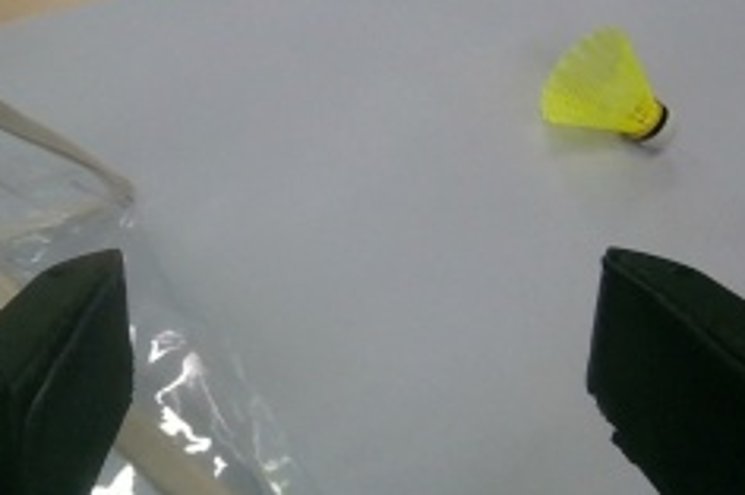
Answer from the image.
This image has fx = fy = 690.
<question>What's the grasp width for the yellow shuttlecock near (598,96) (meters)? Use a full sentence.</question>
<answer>In reality, the yellow shuttlecock near (598,96) is 0.060 m wide.</answer>
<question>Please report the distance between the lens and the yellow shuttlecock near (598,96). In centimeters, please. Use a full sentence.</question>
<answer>In this image, the depth of the yellow shuttlecock near (598,96) is roughly 40.7 cm.</answer>
